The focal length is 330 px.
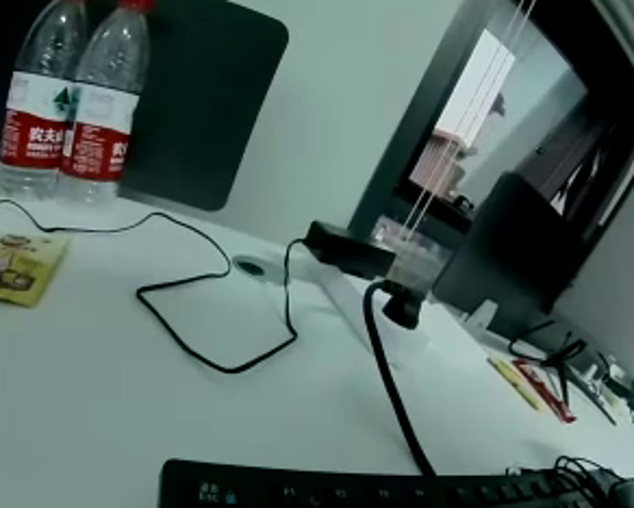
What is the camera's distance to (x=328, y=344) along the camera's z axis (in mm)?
253

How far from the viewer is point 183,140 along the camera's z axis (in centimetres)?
37.0

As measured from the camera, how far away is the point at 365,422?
18.1 cm

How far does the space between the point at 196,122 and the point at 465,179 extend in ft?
2.636

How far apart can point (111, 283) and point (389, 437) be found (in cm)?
21.1

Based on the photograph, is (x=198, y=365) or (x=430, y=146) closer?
(x=198, y=365)

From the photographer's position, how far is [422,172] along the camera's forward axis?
0.855 metres

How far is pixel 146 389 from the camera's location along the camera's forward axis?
0.435 ft

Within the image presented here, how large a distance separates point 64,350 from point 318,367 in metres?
0.157

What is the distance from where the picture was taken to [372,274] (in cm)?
36.8

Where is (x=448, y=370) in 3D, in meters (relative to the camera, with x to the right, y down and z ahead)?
(0.140, 0.114, 0.318)

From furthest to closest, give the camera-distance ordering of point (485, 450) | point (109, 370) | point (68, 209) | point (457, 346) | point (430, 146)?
1. point (430, 146)
2. point (457, 346)
3. point (68, 209)
4. point (485, 450)
5. point (109, 370)

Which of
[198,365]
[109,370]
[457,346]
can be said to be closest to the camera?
[109,370]

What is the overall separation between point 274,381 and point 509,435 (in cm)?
23.7

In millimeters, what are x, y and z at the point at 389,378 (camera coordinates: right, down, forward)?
(46, 74, 190)

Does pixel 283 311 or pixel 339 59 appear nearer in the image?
pixel 283 311

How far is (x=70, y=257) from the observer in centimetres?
21.0

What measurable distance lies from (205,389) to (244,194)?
1.659 feet

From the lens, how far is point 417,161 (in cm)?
80.3

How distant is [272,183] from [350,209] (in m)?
0.170

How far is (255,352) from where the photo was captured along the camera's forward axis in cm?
19.9

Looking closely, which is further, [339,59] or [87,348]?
[339,59]

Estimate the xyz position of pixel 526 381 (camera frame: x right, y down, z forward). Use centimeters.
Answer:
(32.5, 17.2, 43.4)
